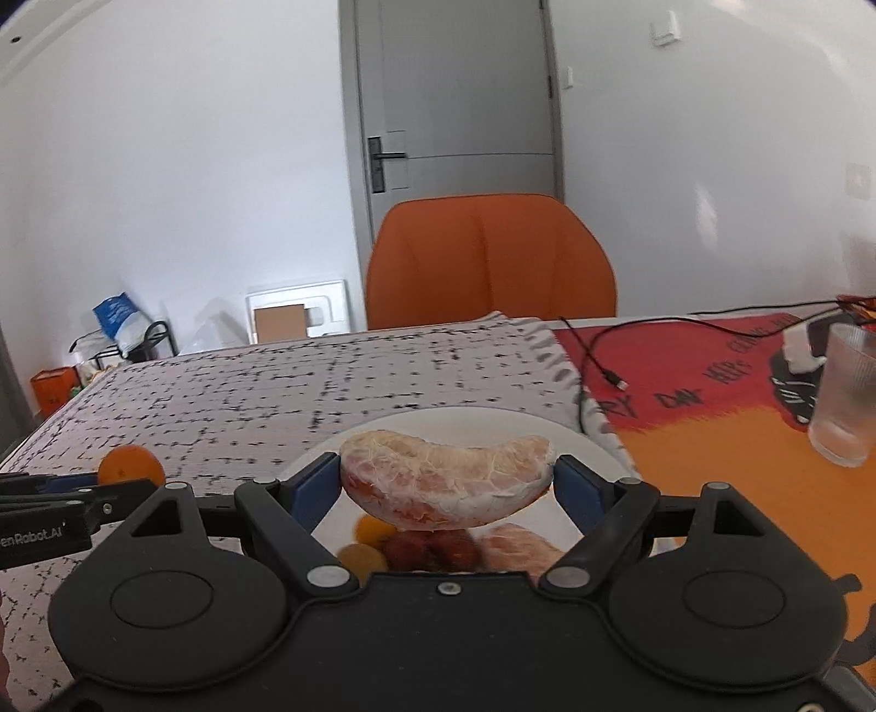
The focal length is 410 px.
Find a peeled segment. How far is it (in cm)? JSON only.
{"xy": [415, 483], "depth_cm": 11.7}
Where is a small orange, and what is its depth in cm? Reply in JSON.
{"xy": [372, 532], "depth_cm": 19.1}
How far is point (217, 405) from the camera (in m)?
0.36
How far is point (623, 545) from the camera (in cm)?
6.4
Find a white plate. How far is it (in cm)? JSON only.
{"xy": [448, 426], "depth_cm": 26.1}
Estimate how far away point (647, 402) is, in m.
0.33
